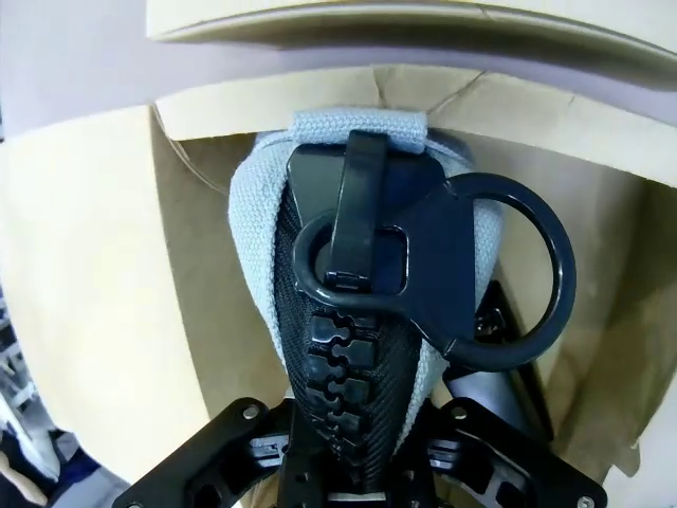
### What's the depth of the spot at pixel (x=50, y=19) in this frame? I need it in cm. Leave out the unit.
19.7

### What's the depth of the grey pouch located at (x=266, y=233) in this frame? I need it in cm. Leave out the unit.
8.1

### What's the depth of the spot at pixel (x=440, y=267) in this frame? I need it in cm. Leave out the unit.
7.3

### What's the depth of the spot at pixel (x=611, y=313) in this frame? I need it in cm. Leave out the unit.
16.1

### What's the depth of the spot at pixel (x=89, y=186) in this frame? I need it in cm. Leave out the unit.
12.9

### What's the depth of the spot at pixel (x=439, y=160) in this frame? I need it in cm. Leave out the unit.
8.1

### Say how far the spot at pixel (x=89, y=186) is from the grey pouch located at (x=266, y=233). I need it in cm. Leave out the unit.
9.9

